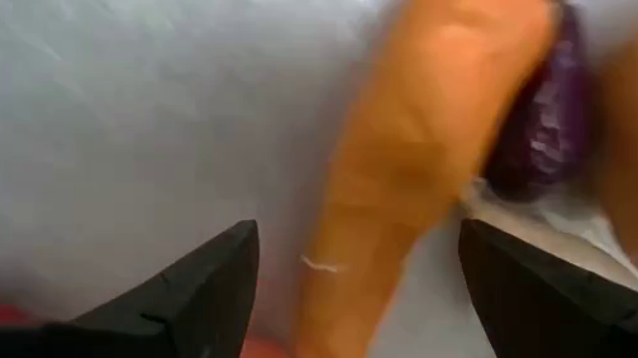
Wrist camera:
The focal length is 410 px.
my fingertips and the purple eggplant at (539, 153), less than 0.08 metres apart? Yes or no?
yes
